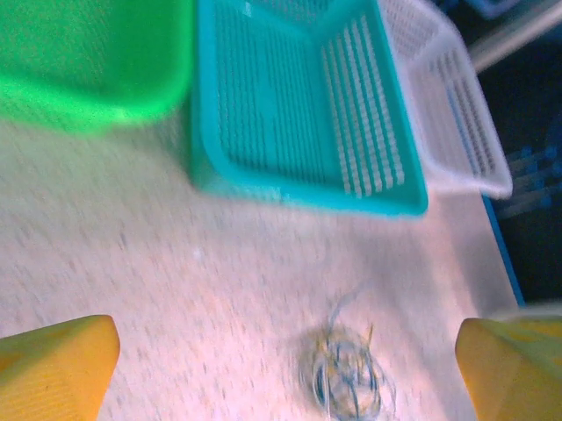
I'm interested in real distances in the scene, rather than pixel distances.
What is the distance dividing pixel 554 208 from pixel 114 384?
79.8 cm

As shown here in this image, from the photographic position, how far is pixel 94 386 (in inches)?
3.32

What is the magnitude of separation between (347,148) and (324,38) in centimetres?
19.2

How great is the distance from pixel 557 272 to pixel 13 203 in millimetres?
851

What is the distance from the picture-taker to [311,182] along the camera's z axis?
0.42 meters

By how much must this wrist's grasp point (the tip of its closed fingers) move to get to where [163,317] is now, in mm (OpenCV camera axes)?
(-95, 52, 180)

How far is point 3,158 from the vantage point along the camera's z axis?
243 millimetres

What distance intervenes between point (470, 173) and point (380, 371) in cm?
37.6

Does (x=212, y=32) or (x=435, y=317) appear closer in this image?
(x=212, y=32)

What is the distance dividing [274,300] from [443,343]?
29.3 centimetres

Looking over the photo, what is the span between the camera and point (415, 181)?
365 mm

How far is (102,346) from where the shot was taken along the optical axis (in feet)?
0.29

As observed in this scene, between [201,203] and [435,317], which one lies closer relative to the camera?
[201,203]

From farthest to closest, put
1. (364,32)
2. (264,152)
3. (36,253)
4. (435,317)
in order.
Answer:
(435,317)
(364,32)
(264,152)
(36,253)

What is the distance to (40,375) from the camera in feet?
0.22

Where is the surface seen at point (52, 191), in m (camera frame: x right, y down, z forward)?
(-0.172, -0.014, 0.255)

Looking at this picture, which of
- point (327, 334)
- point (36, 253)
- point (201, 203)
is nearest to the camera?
point (36, 253)

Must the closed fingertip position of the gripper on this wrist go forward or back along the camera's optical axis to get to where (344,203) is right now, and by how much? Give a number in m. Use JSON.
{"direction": "forward", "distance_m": 0.191}

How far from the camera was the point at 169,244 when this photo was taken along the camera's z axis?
29.6cm

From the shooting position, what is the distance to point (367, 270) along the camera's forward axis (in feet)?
1.43

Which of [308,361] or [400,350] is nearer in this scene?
[308,361]

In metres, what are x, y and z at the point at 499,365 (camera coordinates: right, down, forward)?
(0.049, 0.035, 0.076)

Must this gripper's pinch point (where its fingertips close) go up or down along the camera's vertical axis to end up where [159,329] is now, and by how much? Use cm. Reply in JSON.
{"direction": "down", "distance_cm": 6.0}

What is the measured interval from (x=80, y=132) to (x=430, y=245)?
1.631 ft

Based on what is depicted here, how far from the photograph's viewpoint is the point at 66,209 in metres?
0.26

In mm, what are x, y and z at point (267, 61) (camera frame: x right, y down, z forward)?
(-18, -194, 445)

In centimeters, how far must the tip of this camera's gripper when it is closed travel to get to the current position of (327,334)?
29.2
